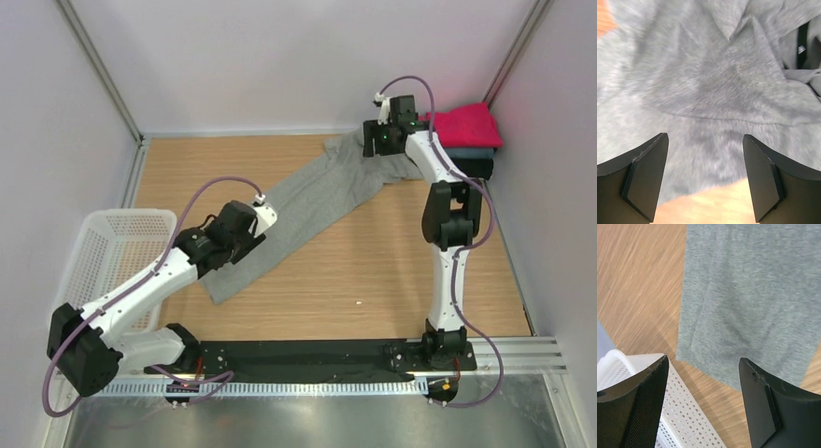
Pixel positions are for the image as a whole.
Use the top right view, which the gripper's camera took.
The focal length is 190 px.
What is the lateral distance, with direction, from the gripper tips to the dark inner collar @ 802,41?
Right 0.102 meters.

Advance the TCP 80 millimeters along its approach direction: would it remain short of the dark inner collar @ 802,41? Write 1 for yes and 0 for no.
1

